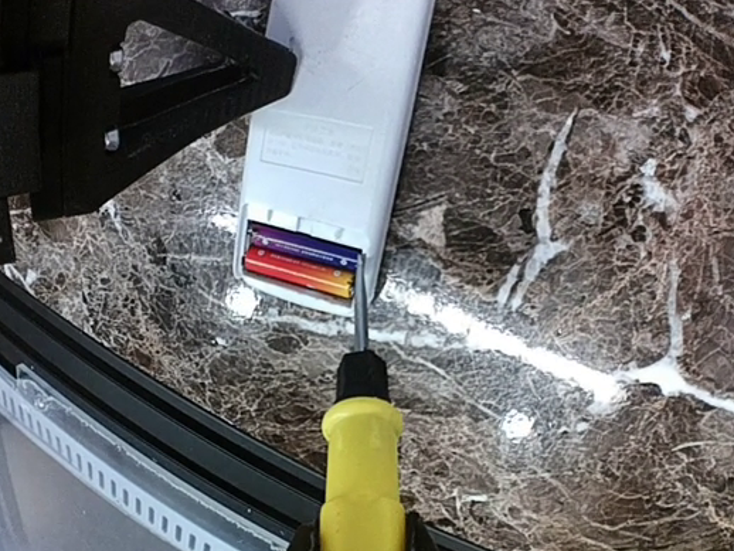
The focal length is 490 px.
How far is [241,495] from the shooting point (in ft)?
0.77

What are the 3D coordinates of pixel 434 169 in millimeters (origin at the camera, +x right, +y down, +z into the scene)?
(23, -36, 163)

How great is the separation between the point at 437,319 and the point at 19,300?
0.856ft

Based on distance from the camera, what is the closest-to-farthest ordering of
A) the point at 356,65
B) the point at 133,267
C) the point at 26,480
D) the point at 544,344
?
the point at 356,65 → the point at 544,344 → the point at 133,267 → the point at 26,480

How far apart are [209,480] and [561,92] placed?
0.814ft

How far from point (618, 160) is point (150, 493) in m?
0.30

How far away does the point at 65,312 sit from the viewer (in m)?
0.24

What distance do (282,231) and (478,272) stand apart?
0.231ft

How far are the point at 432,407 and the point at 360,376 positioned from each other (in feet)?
0.27

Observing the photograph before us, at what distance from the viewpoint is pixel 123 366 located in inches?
9.23

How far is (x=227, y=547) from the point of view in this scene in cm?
24.7

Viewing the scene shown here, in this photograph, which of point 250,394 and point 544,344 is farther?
point 250,394

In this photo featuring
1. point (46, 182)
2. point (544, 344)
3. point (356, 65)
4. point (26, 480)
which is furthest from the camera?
point (26, 480)

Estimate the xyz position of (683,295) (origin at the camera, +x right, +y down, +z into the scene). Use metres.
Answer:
(0.111, 0.006, 0.146)

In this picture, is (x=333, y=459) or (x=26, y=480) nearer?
(x=333, y=459)

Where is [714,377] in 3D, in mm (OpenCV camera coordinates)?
(131, 37, 148)

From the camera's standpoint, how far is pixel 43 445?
0.29m

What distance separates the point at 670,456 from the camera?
0.16 m

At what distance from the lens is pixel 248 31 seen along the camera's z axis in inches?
4.96

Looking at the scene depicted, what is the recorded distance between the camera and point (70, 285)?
0.23m

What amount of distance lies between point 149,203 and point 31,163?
5.03 inches

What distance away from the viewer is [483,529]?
19.4cm

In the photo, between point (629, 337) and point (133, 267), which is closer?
point (629, 337)
